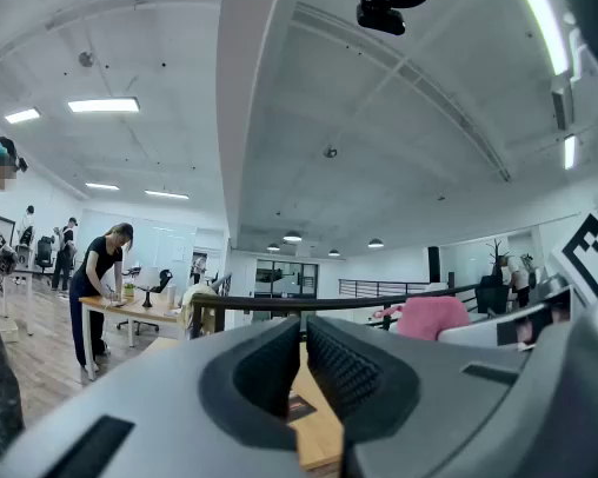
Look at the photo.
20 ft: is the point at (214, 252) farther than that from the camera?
No.
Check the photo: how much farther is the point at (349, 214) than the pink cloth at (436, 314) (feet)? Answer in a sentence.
The depth offset of the point at (349, 214) relative to the pink cloth at (436, 314) is 18.0 ft.
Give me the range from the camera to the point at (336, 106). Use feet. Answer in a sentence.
By my estimate, the point at (336, 106) is 7.1 ft from the camera.
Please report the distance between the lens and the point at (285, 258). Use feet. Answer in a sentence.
In this image, the depth of the point at (285, 258) is roughly 22.0 ft.
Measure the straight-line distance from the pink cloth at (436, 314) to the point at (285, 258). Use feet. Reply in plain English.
Straight-line distance, the pink cloth at (436, 314) to the point at (285, 258): 21.8 ft.
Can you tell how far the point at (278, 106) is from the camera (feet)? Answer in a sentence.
By my estimate, the point at (278, 106) is 7.3 ft from the camera.
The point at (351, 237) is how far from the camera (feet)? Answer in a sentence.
The range from the camera to the point at (351, 237) is 22.6 ft.
